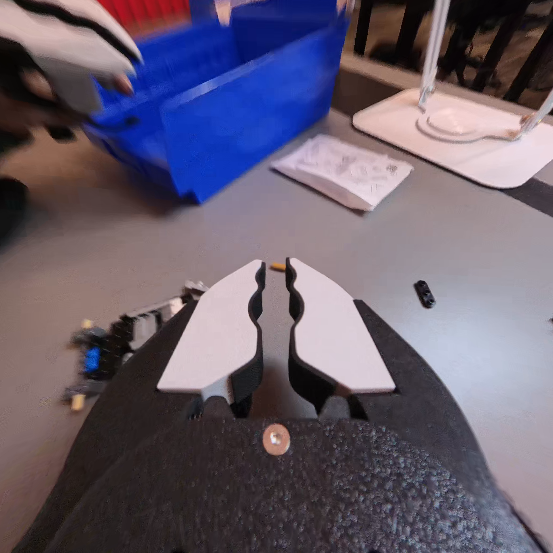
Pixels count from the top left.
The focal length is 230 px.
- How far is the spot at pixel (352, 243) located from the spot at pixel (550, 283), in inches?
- 6.0 in
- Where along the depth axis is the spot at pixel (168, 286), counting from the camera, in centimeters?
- 20.7 cm
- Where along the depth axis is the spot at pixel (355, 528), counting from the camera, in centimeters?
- 3.9 cm
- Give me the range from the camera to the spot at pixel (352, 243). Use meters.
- 0.219 m
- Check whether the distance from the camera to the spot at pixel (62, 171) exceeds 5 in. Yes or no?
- Yes
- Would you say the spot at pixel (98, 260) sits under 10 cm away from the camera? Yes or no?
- No
